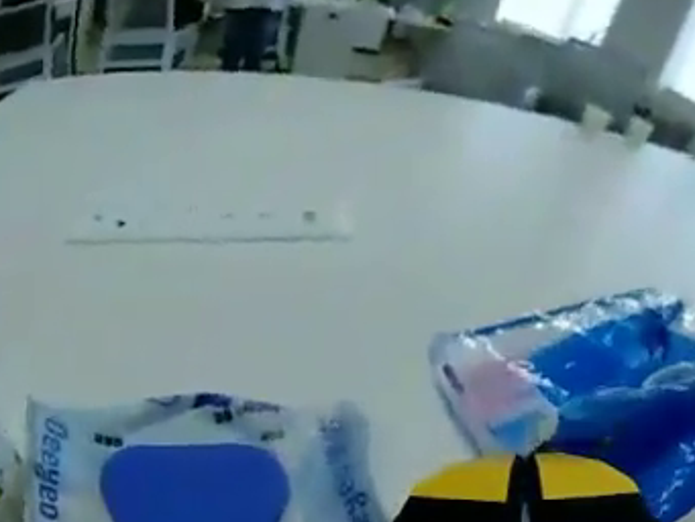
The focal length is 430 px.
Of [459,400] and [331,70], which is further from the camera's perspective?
[331,70]

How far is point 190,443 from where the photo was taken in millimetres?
223

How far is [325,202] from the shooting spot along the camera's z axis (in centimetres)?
46.5

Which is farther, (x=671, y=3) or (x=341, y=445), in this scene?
(x=671, y=3)

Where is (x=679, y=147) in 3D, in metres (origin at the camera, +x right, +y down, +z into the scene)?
(1.789, -0.671, 1.824)

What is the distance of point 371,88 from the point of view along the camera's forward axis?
0.88 metres

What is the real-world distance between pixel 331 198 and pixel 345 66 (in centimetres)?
273.3

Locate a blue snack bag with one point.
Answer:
[612, 400]

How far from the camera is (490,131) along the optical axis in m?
0.77

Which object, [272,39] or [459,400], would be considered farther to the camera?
[272,39]

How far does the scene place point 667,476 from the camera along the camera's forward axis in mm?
115

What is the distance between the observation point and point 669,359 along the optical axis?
149 millimetres

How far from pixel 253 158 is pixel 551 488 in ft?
1.69

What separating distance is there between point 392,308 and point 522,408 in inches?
8.53

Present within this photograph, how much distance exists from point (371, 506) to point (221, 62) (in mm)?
2889

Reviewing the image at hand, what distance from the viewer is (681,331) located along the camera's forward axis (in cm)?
15.6

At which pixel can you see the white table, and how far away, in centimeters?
[488,204], 51.4 centimeters

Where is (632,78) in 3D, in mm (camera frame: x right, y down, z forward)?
(1402, -994, 1748)

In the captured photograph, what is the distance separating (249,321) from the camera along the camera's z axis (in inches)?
12.41
